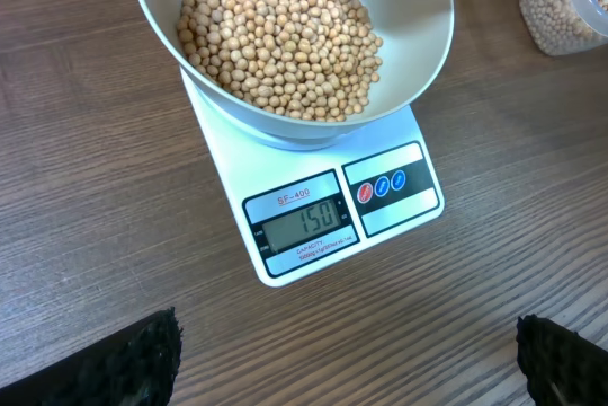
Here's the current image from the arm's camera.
Operator: pointing line of jaws within 30 millimetres of the white bowl at (413, 23)
Robot: No.
Operator: How far off are the gripper fingertips from the white scale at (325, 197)? Use mm. Say it as you would aloud.
Robot: One hundred sixty-seven millimetres.
Operator: Say the depth of the white bowl at (413, 23). Use mm. Say it as you would aloud.
Robot: Two hundred thirty-nine millimetres.
